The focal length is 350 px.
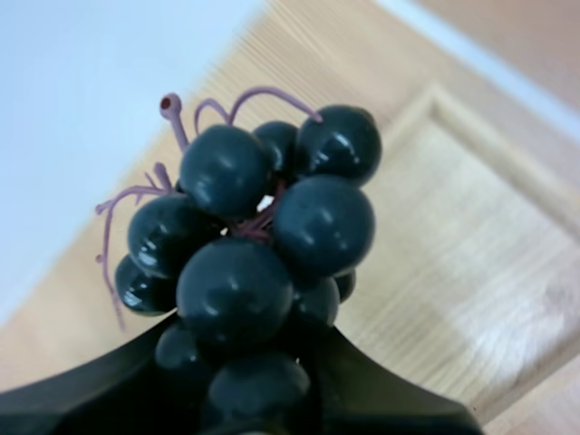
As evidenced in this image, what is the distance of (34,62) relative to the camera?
13.22 inches

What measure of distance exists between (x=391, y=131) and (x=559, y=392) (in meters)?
0.175

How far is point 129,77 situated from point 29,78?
12.1 cm

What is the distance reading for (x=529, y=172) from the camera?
7.38 inches

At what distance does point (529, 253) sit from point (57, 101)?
0.386m

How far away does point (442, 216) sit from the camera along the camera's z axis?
214 mm

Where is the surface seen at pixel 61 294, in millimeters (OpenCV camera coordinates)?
(-217, 70, 326)

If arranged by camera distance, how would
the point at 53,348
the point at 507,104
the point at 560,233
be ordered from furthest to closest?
the point at 53,348 > the point at 507,104 > the point at 560,233

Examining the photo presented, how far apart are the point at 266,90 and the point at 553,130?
190mm

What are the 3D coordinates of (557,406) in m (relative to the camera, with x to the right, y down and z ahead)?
(0.147, 0.103, 0.193)

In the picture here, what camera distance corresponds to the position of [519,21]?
0.707 ft

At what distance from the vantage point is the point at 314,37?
261 millimetres

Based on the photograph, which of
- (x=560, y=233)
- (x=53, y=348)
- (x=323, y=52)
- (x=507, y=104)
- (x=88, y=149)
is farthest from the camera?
(x=53, y=348)

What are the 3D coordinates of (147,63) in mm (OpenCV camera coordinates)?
(-120, -130, 288)

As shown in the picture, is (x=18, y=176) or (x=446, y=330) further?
(x=18, y=176)

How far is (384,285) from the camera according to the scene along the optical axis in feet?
0.730

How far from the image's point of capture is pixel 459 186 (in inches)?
8.35

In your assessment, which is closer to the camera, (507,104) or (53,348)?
(507,104)

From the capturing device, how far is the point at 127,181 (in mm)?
307

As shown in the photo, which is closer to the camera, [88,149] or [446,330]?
[446,330]

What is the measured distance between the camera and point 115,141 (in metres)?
0.288

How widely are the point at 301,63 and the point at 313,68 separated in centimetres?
1.1

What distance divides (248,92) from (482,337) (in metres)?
0.232
